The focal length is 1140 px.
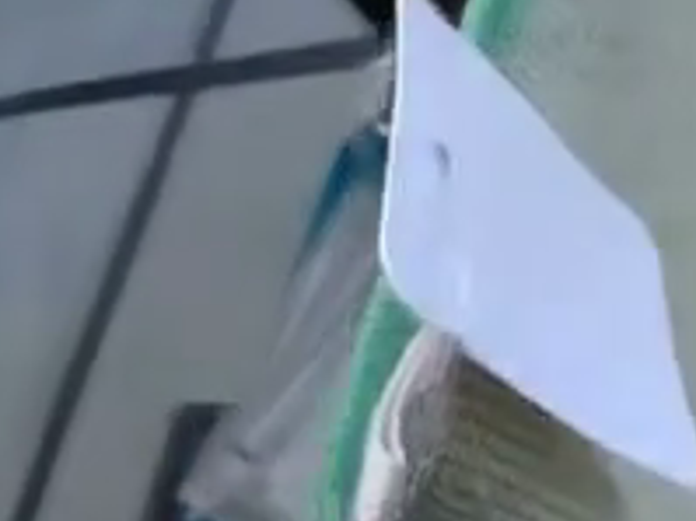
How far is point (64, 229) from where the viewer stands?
240.2cm

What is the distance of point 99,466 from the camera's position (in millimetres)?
1975

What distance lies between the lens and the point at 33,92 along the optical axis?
9.029ft

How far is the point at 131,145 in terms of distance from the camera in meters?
2.393

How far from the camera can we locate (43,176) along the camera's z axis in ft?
8.369

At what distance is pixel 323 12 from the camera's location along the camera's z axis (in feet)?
7.254

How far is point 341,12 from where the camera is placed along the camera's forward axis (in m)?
2.183
